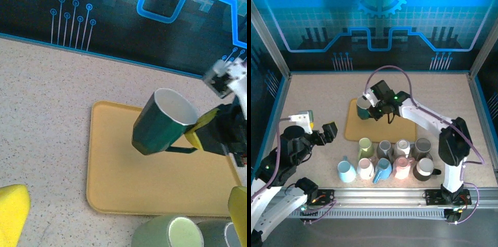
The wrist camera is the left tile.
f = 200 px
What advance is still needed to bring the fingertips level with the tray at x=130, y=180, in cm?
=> 24.2cm.
